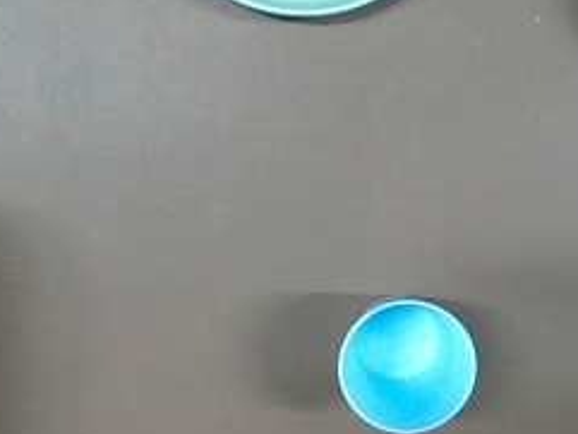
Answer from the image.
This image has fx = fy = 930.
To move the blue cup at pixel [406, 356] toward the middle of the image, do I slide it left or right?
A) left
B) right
A

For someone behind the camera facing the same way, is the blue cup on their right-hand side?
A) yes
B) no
A

